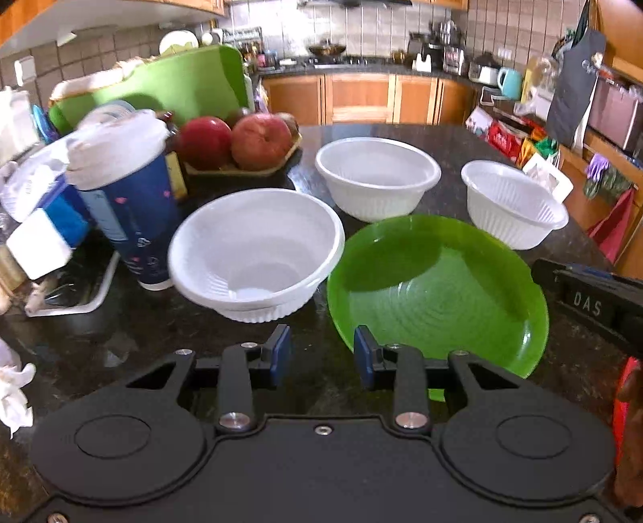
Tell me how far it is between the surface at (408,98) and the surface at (233,335).
about 109 inches

Please report the distance between the lens and the surface at (70,240).
about 8 inches

Estimate the distance between the camera and the surface at (127,89).
about 16 inches

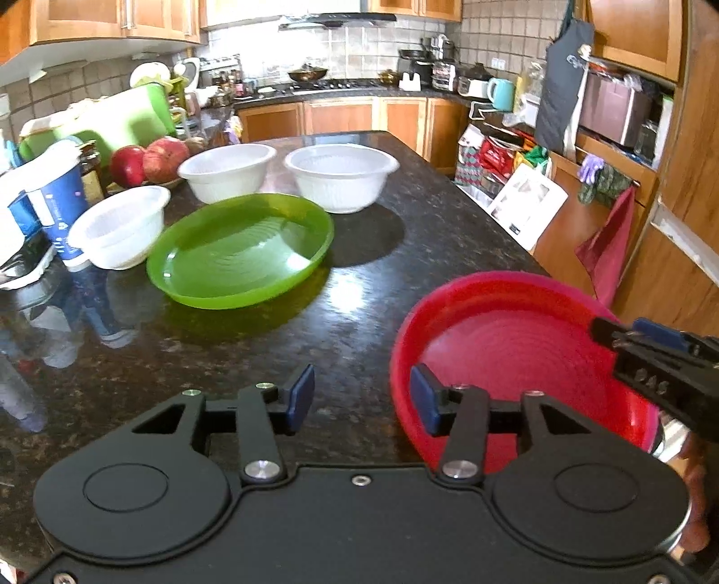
Tell me how far it is between the surface at (408,284) and the surface at (152,220).
about 11 inches

Please report the distance between the lens and the surface at (264,61).
about 97 inches

Estimate the distance between the camera and the surface at (444,137).
about 108 inches

